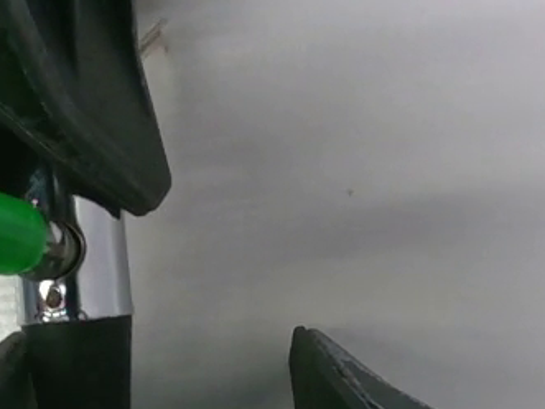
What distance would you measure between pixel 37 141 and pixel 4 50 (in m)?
0.02

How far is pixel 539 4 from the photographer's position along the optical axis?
189 millimetres

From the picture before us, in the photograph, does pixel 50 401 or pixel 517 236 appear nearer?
pixel 50 401

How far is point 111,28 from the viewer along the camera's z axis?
0.12 m

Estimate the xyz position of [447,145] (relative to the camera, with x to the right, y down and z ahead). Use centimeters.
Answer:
(4.0, -1.3, 17.4)

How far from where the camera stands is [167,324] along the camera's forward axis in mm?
156

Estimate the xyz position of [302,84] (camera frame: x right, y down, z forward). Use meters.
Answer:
(0.006, -0.029, 0.179)

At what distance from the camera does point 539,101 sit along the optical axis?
17.9cm

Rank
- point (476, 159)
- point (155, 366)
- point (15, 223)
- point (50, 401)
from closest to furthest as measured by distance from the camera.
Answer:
point (15, 223)
point (50, 401)
point (155, 366)
point (476, 159)

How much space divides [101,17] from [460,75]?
0.10 meters

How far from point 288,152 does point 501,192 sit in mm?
49

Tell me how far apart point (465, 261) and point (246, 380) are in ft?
0.18

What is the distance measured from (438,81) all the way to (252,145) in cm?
4.7

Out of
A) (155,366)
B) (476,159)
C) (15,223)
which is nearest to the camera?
(15,223)

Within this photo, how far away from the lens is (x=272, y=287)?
0.524 ft

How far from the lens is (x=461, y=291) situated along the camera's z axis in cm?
16.0

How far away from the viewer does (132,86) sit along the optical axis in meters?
0.13

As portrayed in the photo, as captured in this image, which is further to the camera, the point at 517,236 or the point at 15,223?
the point at 517,236

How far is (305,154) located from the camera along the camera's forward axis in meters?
0.17

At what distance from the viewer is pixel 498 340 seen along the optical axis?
0.16 meters

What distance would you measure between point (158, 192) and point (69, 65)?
3.7 cm

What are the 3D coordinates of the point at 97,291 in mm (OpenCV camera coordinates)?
(-31, 15, 121)
